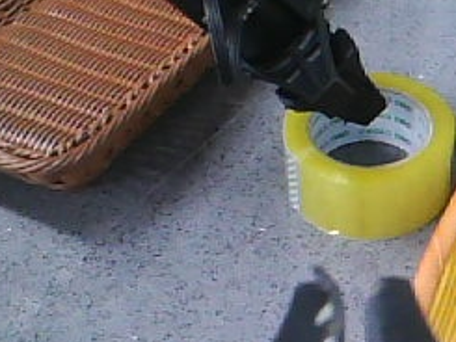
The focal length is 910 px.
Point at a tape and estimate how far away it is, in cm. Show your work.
Location: (375, 181)
Endpoints: (287, 156), (451, 156)
Span in pixels = 451 - 287 = 164 px
Physical span ~ 10.2 cm
Depth = focal length * physical span / span in pixels = 910 * 10.2 / 164 = 56.6 cm
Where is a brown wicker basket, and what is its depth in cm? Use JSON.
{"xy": [26, 56], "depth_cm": 70.6}
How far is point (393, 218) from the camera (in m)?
0.560
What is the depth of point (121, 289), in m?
0.545
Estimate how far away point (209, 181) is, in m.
0.612
